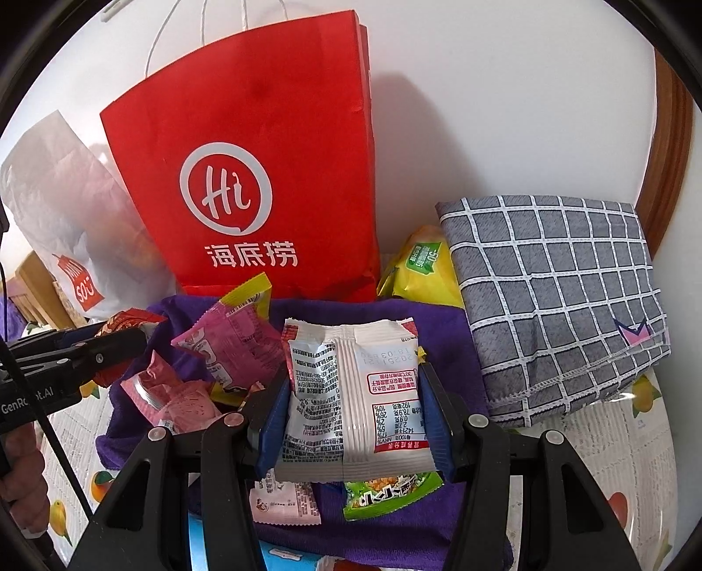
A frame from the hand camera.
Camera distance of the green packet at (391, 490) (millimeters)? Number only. 140
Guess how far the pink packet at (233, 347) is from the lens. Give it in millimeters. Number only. 187
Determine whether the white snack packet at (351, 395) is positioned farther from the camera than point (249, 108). No
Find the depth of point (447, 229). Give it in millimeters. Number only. 254
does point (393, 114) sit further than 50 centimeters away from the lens No
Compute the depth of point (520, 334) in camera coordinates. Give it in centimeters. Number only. 19.9
